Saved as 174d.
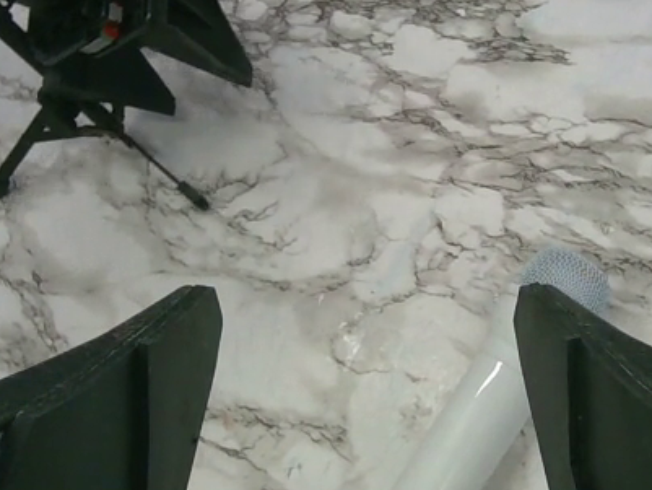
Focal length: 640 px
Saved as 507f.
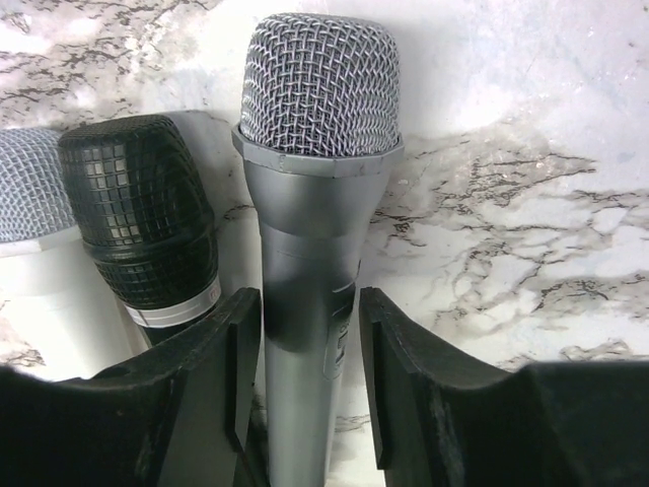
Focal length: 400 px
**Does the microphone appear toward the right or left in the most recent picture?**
left

